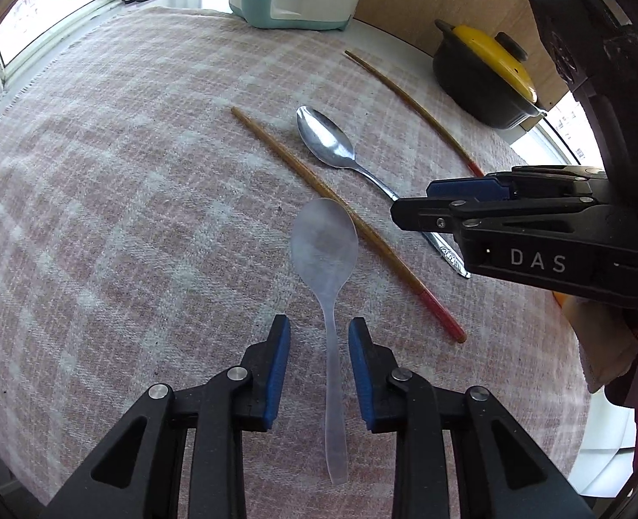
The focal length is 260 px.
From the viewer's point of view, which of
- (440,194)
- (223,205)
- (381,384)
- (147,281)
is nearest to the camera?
(381,384)

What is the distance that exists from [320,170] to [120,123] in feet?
0.516

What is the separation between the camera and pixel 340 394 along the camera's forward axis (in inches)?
4.88

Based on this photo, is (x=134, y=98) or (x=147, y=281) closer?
(x=147, y=281)

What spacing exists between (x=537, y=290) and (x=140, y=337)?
0.322 metres

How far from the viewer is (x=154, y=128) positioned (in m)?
0.139

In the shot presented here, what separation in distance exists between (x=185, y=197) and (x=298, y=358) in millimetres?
107

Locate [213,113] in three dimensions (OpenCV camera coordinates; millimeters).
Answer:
(-75, -103, 156)

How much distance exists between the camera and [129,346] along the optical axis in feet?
0.335

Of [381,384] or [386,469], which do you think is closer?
[381,384]

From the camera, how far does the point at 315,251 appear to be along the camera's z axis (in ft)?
0.474

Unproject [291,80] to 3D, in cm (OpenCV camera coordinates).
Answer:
(-2.3, -15.1, 18.6)

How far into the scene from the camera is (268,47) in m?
0.197

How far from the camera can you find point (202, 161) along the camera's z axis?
0.142m

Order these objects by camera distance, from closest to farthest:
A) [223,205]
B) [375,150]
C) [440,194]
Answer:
[223,205] → [440,194] → [375,150]

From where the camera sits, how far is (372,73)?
0.720ft

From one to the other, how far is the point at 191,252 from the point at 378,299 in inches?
4.15

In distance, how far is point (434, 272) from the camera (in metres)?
0.163

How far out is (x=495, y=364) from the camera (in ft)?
0.513

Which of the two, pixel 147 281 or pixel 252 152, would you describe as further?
pixel 252 152

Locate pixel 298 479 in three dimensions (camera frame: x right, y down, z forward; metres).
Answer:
(-0.011, 0.117, 0.103)

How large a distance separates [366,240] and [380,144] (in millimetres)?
84

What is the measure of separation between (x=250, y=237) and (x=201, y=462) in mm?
112
